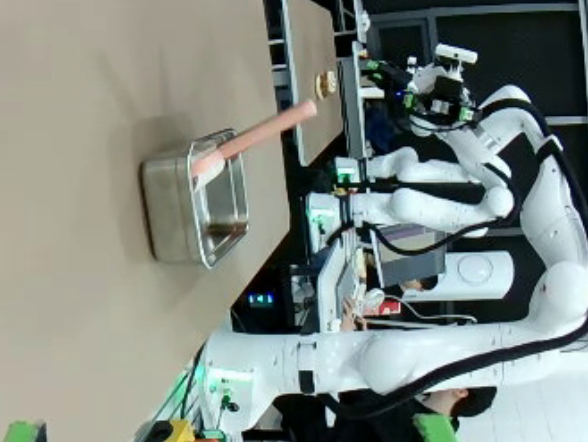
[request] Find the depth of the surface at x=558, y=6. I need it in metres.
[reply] It's about 4.180 m away.
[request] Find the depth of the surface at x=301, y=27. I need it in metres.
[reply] It's about 2.312 m away.
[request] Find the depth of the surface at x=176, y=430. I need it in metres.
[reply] It's about 0.904 m away.
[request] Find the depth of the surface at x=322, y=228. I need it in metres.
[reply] It's about 2.297 m away.
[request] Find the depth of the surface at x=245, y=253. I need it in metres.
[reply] It's about 0.944 m away.
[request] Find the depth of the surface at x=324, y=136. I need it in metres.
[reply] It's about 2.544 m away.
